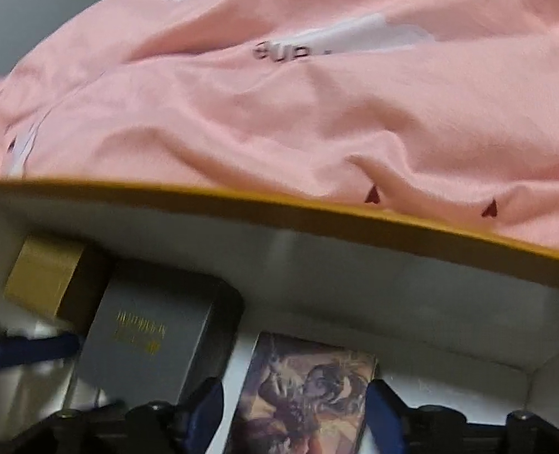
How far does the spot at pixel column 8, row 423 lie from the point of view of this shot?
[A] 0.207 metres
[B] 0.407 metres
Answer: [A]
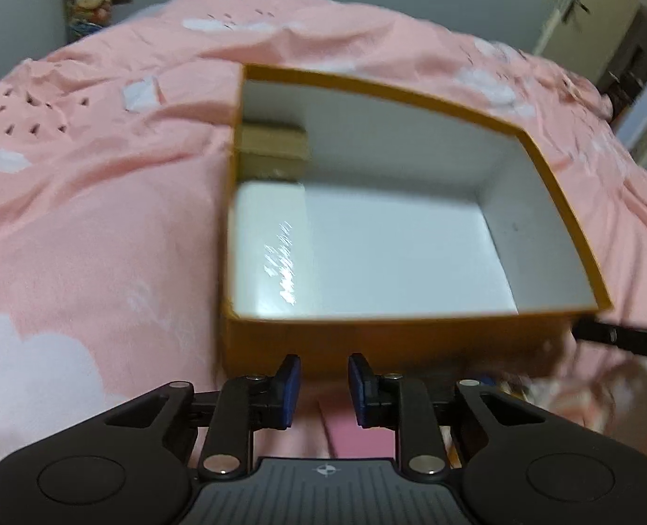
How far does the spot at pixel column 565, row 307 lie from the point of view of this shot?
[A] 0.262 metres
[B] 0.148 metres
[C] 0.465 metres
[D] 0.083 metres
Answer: [A]
